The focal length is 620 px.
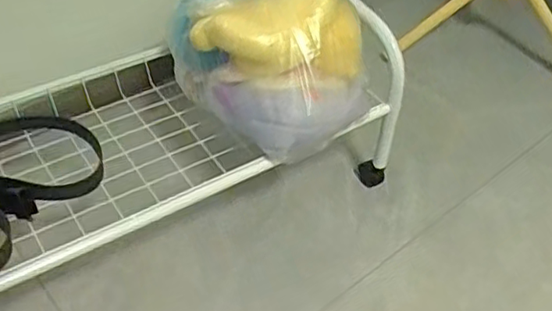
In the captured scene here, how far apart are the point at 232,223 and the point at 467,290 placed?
0.368m

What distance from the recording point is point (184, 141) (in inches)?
36.59

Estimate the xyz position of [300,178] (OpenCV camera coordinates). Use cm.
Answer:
(4.2, 3.9, 105.9)

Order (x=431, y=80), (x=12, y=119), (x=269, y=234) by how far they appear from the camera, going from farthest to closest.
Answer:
1. (x=431, y=80)
2. (x=269, y=234)
3. (x=12, y=119)

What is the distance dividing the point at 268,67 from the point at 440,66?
60.7cm

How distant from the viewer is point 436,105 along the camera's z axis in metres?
1.181

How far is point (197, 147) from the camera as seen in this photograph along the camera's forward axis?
2.944 ft

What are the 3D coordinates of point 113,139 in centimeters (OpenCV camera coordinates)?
(-23.3, -2.3, 89.4)

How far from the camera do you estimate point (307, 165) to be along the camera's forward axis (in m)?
1.093

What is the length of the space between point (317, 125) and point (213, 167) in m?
0.175

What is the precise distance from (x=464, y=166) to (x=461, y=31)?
0.397 m

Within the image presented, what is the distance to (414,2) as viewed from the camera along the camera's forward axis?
1551mm

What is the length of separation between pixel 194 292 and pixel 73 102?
36.8cm

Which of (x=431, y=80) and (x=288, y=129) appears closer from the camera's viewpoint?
(x=288, y=129)

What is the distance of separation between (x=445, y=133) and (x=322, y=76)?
0.424 m

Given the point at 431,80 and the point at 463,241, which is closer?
the point at 463,241

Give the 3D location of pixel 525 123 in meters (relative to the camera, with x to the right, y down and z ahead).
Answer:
(0.493, -0.062, 1.202)

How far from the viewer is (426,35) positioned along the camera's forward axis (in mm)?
1312

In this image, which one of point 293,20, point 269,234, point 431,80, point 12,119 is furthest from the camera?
point 431,80

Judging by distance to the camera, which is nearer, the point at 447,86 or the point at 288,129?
the point at 288,129

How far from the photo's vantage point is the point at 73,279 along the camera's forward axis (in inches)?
36.09

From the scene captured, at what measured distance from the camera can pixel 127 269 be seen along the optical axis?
93.0 centimetres

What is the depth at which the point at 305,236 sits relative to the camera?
967 mm
